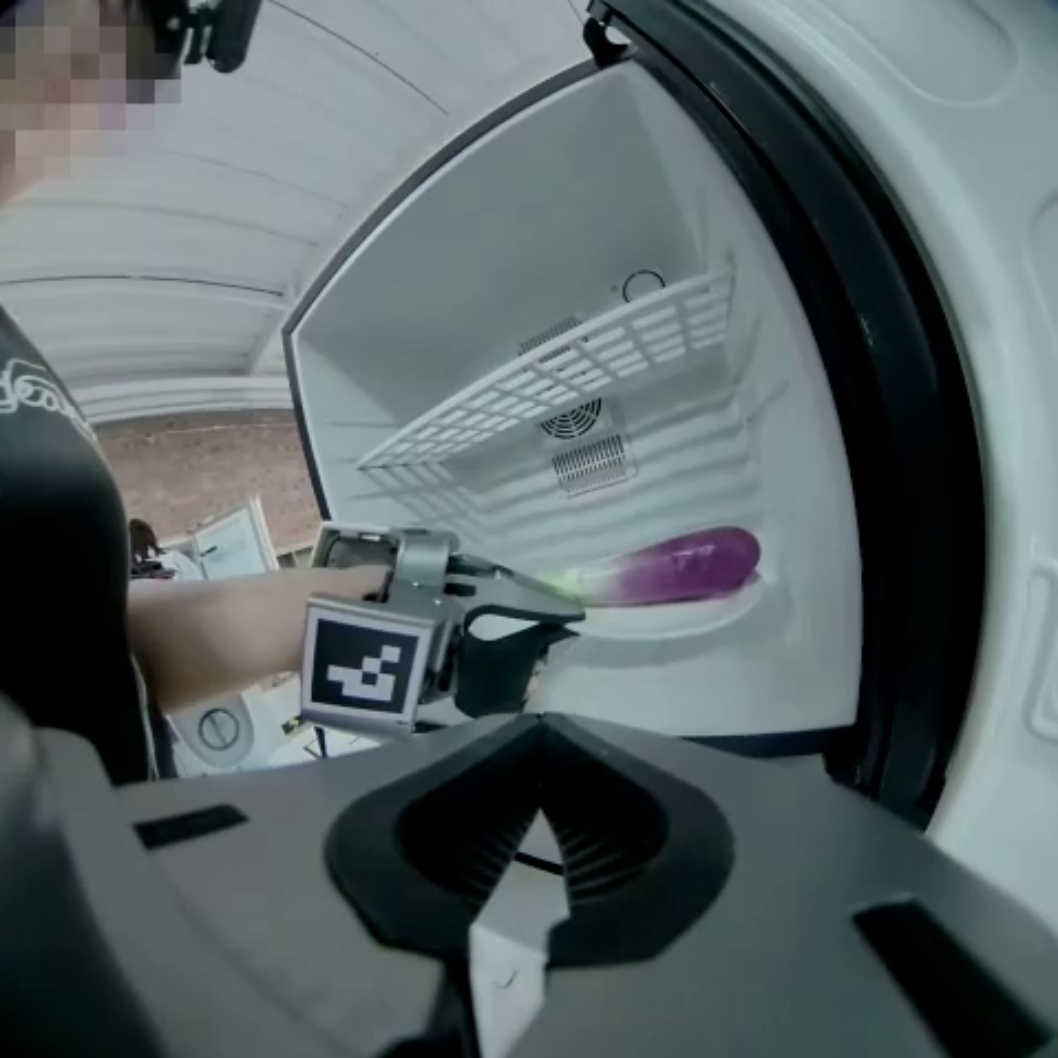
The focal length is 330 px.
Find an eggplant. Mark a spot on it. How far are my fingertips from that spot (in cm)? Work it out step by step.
Where the fingertips would meet: at (528, 715), depth ~ 10.7 cm
Eggplant: at (679, 559), depth ~ 23.2 cm
Forward = object depth - fingertip depth = 23.2 - 10.7 = 12.5 cm
Right of the fingertips ~ 10.1 cm
Down from the fingertips ~ -5.2 cm
Straight-line distance = sqrt(forward**2 + right**2 + down**2) = sqrt(12.5**2 + 10.1**2 + (-5.2)**2) = 16.9 cm
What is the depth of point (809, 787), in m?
0.055
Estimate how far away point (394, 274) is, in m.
0.237
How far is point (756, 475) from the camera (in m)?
0.303
